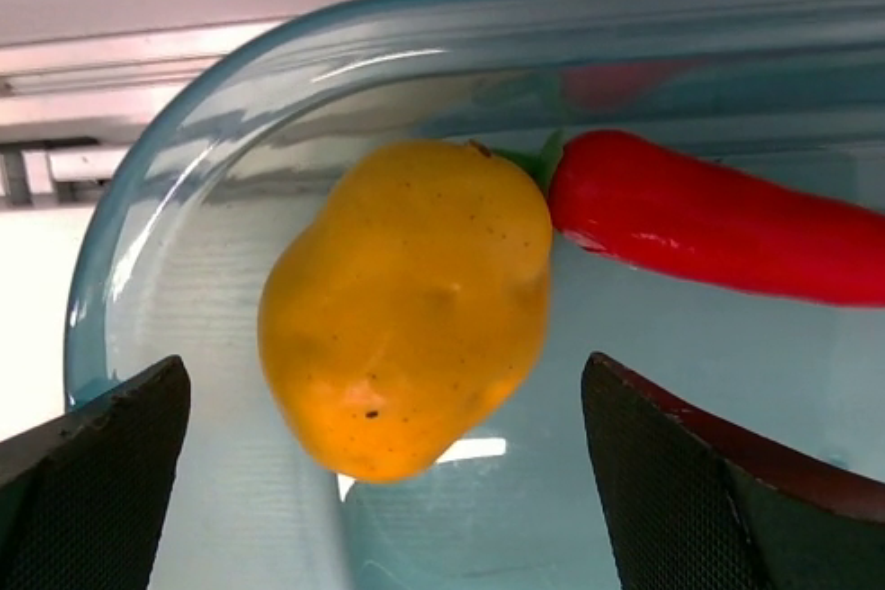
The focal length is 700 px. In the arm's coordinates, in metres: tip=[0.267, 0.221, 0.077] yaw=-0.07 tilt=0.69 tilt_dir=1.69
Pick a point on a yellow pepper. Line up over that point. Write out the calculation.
Yellow pepper: at (403, 317)
Going straight down, the gripper lands at: (372, 357)
Gap right in the image: about 0.007 m
Gap up in the image: about 0.010 m
Image right, in the arm's axes = (cos(yaw), sin(yaw)) = (cos(-0.07), sin(-0.07)) = (0.998, -0.070)
Image up, in the arm's axes = (-sin(yaw), cos(yaw)) = (0.070, 0.998)
Move = gap right * image right + gap up * image up = 0.007 * (0.998, -0.070) + 0.010 * (0.070, 0.998) = (0.008, 0.009) m
Target = tip + move = (0.267, 0.221) + (0.008, 0.009) = (0.275, 0.230) m
Distance to move = sqrt(0.008^2 + 0.009^2) = 0.012 m
Lined up before moving (within 0.02 m)? 0.012 < 0.02, so yes
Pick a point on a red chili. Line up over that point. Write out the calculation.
Red chili: at (639, 202)
Going straight down, the gripper lands at: (372, 357)
Gap right in the image: about 0.059 m
Gap up in the image: about 0.031 m
Image right, in the arm's axes = (cos(yaw), sin(yaw)) = (cos(-0.07), sin(-0.07)) = (0.998, -0.070)
Image up, in the arm's axes = (-sin(yaw), cos(yaw)) = (0.070, 0.998)
Move = gap right * image right + gap up * image up = 0.059 * (0.998, -0.070) + 0.031 * (0.070, 0.998) = (0.061, 0.027) m
Target = tip + move = (0.267, 0.221) + (0.061, 0.027) = (0.328, 0.248) m
Distance to move = sqrt(0.061^2 + 0.027^2) = 0.067 m
Lined up before moving (within 0.02 m)? 0.067 >= 0.02, so no
